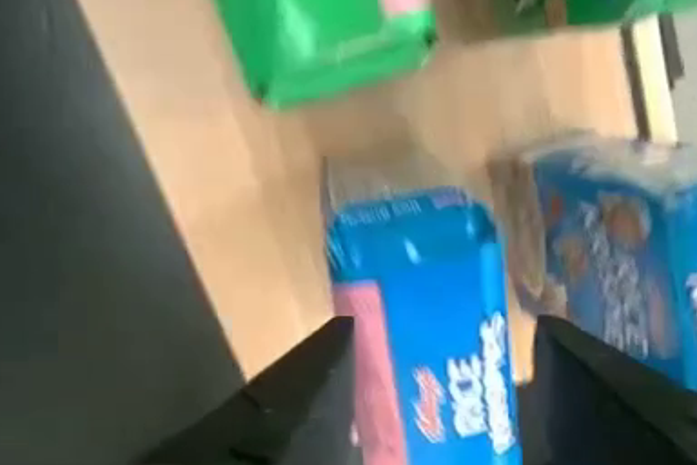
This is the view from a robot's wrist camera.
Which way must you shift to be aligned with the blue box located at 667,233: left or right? That's right.
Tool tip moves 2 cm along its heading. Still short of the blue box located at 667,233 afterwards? yep
